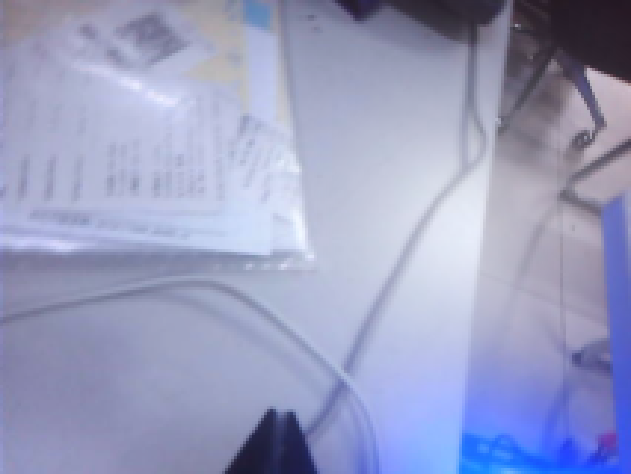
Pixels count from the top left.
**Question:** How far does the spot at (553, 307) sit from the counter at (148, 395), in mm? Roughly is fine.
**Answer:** 1188 mm

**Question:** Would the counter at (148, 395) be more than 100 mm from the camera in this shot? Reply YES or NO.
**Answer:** YES

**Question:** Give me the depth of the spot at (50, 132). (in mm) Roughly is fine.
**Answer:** 210 mm

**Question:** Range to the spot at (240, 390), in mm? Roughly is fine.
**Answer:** 195 mm

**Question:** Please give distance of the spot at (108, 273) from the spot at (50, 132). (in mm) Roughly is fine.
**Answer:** 73 mm

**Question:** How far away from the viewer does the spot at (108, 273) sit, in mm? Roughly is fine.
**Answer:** 199 mm

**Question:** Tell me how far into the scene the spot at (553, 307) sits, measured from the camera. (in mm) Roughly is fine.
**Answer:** 1162 mm

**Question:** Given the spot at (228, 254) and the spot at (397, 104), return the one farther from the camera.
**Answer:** The spot at (397, 104)

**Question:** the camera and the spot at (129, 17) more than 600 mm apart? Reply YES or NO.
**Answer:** NO

